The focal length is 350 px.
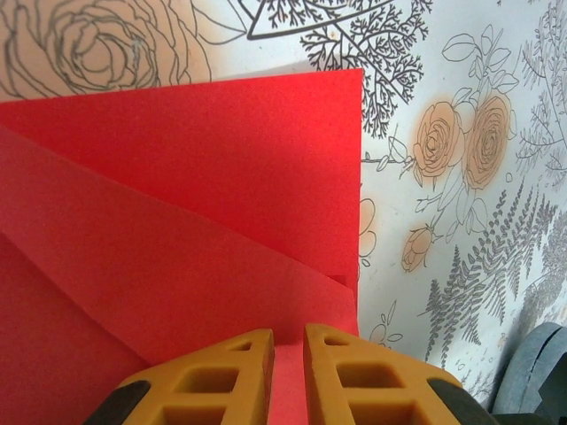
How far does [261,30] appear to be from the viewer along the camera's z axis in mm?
70

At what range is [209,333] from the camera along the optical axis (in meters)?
0.078

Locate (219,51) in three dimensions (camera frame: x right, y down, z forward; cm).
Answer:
(-1.1, -3.0, 6.5)

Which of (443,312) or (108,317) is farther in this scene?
(443,312)

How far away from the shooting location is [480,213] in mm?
159

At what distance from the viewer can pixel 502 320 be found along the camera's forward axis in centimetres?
22.5

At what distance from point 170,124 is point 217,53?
0.016 meters

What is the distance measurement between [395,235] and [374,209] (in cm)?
1.8

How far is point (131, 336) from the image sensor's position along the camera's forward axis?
0.068 m

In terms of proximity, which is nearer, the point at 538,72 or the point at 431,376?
the point at 431,376

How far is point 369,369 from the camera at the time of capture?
0.071 meters

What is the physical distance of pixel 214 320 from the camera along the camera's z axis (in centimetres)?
7.8

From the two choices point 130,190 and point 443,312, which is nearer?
point 130,190

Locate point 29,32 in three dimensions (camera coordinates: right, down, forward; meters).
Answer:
(-0.035, -0.025, 0.048)

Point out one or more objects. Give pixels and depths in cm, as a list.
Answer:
- red sheet (177, 220): 6.7 cm

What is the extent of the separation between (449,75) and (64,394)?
13.4cm

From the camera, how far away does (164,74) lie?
0.061m
